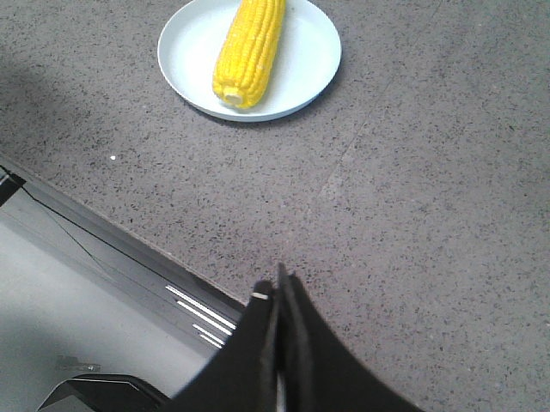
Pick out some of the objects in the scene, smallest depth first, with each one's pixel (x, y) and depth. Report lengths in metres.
1. yellow corn cob: [244, 63], 0.380 m
2. white plate: [308, 56], 0.449 m

